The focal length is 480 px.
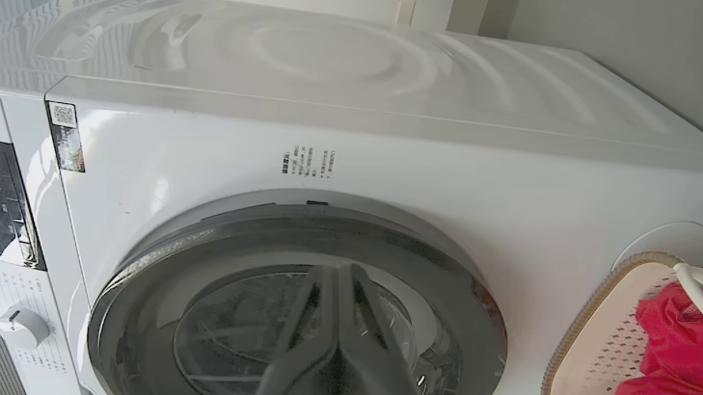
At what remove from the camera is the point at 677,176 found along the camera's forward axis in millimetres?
444

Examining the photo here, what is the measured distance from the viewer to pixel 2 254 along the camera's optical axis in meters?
0.478

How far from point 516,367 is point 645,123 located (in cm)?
31.5

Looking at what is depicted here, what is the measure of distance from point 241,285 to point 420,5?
888 millimetres

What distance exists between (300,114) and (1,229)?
33.7 centimetres

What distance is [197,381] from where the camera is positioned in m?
0.574

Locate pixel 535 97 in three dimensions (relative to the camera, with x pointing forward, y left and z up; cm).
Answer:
(54.1, -20.3, 11.1)

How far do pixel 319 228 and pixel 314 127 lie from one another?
87 millimetres

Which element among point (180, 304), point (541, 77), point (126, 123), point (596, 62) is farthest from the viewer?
point (596, 62)

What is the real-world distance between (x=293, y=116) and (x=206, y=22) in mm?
291

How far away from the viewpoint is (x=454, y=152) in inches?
16.49

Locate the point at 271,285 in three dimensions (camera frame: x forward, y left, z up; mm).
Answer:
(487, 85, -93)

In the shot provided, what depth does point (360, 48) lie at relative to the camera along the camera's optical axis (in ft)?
2.002

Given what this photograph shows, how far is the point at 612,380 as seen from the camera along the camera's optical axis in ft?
1.848

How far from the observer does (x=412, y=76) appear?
0.542m

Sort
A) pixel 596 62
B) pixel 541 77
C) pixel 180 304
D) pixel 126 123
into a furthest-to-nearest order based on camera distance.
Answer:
pixel 596 62, pixel 541 77, pixel 180 304, pixel 126 123

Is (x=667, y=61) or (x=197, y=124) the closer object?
(x=197, y=124)

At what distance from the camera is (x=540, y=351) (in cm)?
57.2

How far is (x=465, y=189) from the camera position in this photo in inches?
17.32

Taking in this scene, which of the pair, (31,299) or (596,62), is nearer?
(31,299)

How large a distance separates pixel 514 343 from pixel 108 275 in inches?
18.20

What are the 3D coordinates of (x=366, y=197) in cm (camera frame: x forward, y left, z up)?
(43.9, -1.3, 0.0)

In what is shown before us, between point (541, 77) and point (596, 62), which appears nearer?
point (541, 77)
